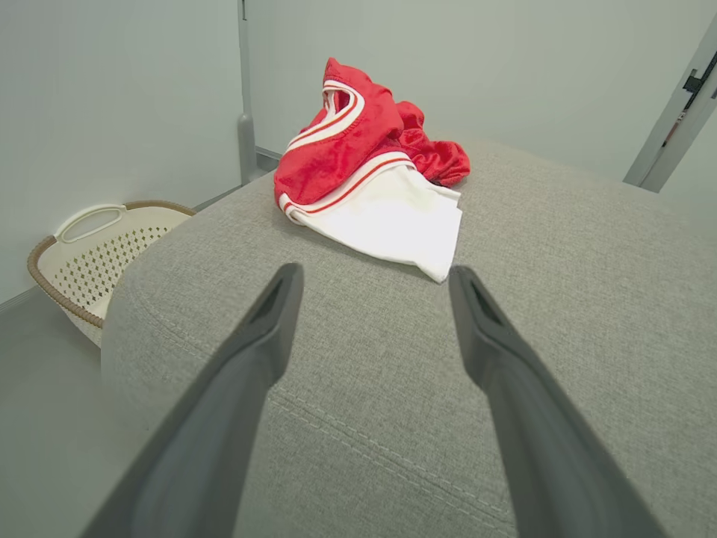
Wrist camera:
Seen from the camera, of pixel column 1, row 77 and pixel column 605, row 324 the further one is pixel column 1, row 77.
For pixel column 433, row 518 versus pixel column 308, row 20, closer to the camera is pixel column 433, row 518.
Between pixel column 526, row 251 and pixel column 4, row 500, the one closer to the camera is pixel column 526, row 251.
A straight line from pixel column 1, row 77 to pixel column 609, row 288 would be 691 millimetres long.
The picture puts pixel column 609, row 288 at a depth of 271 millimetres.
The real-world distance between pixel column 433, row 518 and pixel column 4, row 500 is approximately 496 millimetres.
